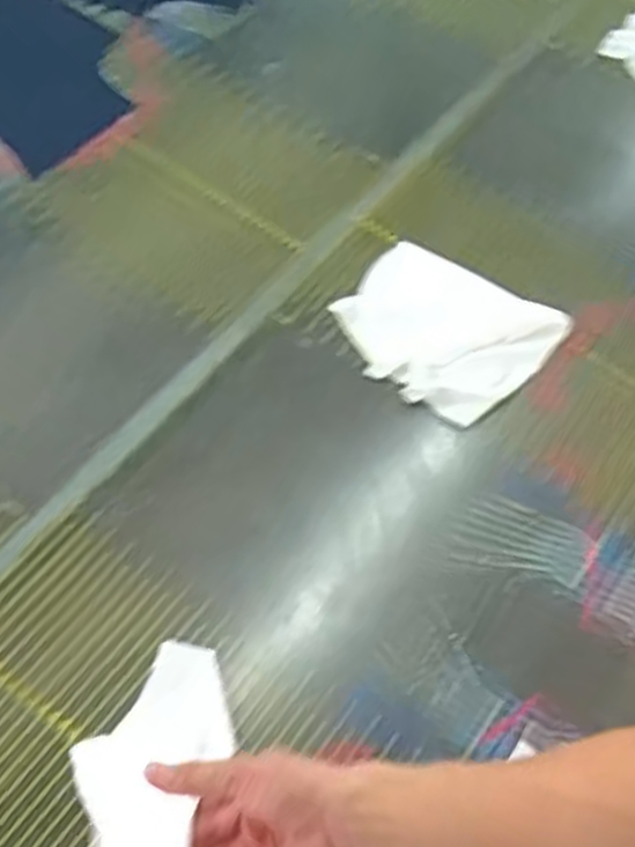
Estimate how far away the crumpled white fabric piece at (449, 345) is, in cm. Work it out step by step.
Endpoints: (336, 300), (520, 388)
True size: about 18.6 cm
Size in pixels = sqrt((520 - 336)^2 + (388 - 300)^2) = 204 px
Focal length: about 900 px
Depth = focal length * true size / size in pixels = 900 * 18.6 / 204 = 82.1 cm
